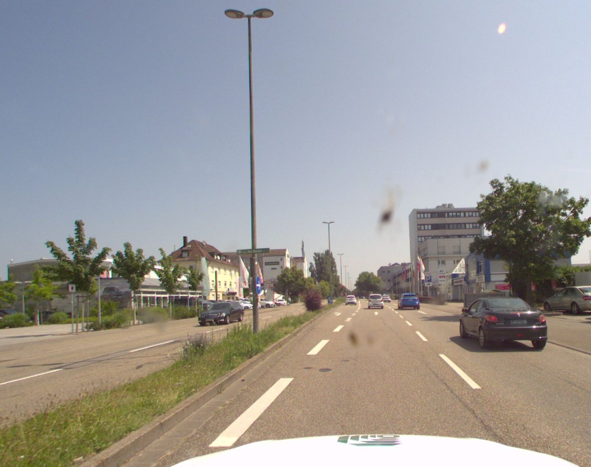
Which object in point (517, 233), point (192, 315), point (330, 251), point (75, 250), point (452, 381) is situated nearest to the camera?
point (452, 381)

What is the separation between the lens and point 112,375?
30.7 ft

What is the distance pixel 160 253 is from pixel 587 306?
29.4 m

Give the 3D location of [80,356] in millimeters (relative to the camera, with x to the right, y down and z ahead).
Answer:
(-7033, 4161, 13873)

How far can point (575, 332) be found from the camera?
37.5ft

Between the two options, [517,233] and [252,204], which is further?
[517,233]

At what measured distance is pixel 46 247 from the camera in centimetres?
2201

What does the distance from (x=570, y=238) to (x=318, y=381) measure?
798 inches

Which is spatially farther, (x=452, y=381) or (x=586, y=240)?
(x=586, y=240)

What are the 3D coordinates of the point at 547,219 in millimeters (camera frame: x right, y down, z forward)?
(15083, -942, 20857)

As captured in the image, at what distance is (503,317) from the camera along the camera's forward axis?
813 centimetres

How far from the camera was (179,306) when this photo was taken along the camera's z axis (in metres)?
39.1

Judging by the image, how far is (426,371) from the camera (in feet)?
23.4

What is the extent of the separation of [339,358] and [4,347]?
15.1 m

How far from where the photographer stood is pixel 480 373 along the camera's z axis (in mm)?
6589

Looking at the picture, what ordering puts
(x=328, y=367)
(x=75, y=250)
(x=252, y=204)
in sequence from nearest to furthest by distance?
(x=328, y=367) → (x=252, y=204) → (x=75, y=250)

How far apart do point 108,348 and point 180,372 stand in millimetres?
10342

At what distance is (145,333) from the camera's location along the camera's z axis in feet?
74.9

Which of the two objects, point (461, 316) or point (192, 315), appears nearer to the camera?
point (461, 316)

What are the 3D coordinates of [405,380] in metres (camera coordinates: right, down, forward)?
(2.01, 2.63, 6.45)

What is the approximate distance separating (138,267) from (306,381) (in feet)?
74.8

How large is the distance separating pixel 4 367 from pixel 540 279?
78.4ft

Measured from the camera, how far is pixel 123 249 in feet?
90.6
